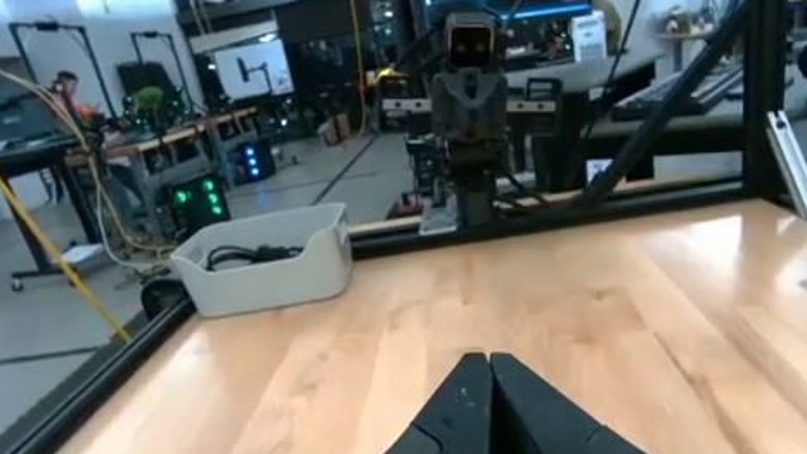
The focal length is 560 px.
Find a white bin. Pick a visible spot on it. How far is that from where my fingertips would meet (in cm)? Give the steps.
Where the fingertips would meet: pixel (484, 388), depth ≈ 11.0 cm
White bin: pixel (302, 278), depth ≈ 63.3 cm
Forward = object depth − fingertip depth = 63.3 − 11.0 = 52.3 cm
Right of the fingertips ≈ -15.6 cm
Down from the fingertips ≈ -3.2 cm
Total distance = √(forward² + right² + down²) = √(52.3² + (-15.6)² + (-3.2)²) = 54.7 cm
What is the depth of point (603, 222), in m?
0.73
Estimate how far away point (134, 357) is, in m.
0.56
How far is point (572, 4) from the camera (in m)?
1.43
